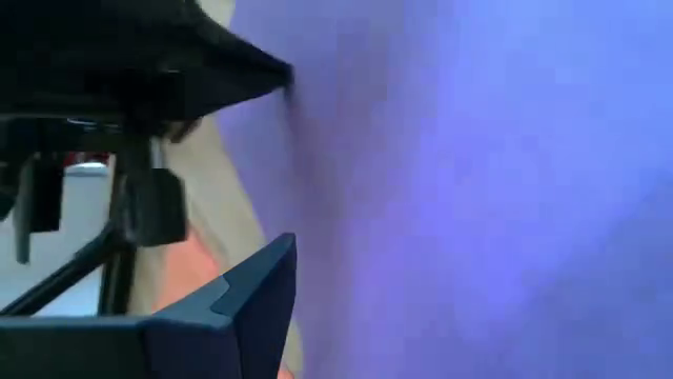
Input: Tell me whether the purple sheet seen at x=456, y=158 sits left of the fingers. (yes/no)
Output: no
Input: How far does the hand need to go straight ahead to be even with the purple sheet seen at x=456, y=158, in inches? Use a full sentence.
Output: Counting only the direction the gripper points, the purple sheet seen at x=456, y=158 is ahead of the jaw tips by 1.4 in.
